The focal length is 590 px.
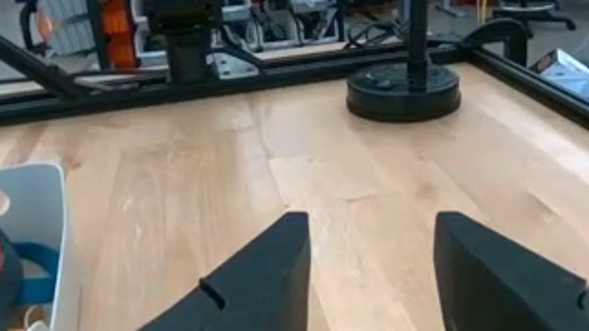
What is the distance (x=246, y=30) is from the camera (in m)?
2.355

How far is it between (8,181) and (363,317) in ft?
0.734

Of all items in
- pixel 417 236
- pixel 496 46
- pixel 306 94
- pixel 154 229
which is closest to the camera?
pixel 417 236

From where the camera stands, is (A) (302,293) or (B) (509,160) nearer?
(A) (302,293)

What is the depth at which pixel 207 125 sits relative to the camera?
657 mm

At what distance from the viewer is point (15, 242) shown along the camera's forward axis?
37.2 centimetres

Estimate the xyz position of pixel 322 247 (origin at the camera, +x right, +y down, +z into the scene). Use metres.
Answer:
(0.020, 0.057, 0.418)

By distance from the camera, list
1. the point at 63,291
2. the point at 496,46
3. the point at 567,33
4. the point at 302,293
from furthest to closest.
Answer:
the point at 567,33 → the point at 496,46 → the point at 63,291 → the point at 302,293

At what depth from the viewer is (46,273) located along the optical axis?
1.232 ft

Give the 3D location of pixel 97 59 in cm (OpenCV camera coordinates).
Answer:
(-85.7, -46.5, 259.9)

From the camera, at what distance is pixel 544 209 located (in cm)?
43.5

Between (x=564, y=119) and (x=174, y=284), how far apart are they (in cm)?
40.6

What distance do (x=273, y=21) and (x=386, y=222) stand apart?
79.98 inches

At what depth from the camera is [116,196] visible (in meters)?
0.517

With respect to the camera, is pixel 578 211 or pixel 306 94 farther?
pixel 306 94

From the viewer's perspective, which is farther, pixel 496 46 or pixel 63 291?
pixel 496 46

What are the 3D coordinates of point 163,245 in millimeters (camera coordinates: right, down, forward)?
(-95, 58, 439)

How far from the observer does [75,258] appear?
435mm

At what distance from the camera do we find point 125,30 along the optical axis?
251.6 centimetres

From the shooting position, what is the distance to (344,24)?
2.422 meters

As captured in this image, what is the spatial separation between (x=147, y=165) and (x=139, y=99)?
0.596 feet

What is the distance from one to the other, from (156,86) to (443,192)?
0.411 meters

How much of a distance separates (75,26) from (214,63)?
2.062 m
